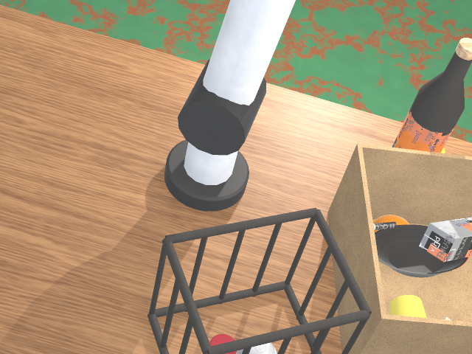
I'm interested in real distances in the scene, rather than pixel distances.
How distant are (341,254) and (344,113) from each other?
0.509 metres

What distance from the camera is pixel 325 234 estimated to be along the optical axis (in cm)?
112.6

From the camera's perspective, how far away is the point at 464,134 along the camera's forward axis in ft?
8.474

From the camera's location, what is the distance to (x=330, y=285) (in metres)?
1.312

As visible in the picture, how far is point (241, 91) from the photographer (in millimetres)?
1195

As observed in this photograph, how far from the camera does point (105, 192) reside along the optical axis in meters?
1.349

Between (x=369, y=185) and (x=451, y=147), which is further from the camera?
(x=451, y=147)

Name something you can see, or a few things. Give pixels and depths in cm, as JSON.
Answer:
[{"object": "battery", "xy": [385, 226], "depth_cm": 129.2}, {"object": "bottle", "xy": [437, 105], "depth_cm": 132.1}]

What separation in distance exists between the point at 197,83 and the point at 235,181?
0.192 metres

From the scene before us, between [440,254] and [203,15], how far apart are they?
67.81 inches

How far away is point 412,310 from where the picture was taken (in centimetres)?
123.2

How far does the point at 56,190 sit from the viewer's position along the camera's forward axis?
1.333m

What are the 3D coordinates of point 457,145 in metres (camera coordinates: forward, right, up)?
(1.562, 0.403, 0.057)

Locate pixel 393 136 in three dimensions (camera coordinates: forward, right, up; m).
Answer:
(1.548, 0.284, 0.074)

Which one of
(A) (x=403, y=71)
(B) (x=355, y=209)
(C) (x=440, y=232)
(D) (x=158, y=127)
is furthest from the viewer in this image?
(A) (x=403, y=71)

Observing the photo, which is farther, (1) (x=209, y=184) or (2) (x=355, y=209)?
(1) (x=209, y=184)

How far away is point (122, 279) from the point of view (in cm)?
125.2

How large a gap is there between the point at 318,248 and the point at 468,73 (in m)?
1.613
